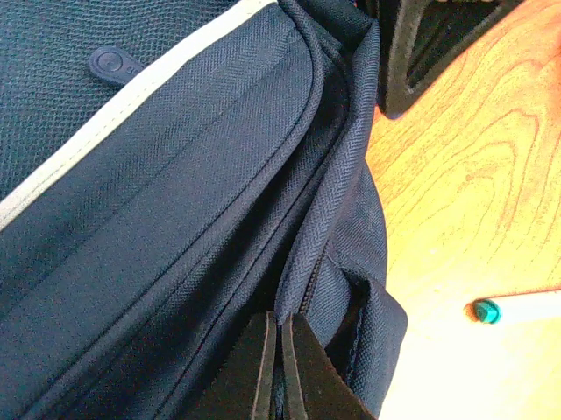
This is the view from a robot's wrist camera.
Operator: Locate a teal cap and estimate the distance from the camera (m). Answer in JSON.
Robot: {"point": [488, 311], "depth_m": 0.17}
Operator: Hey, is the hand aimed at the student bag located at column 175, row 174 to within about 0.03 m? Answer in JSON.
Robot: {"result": false}
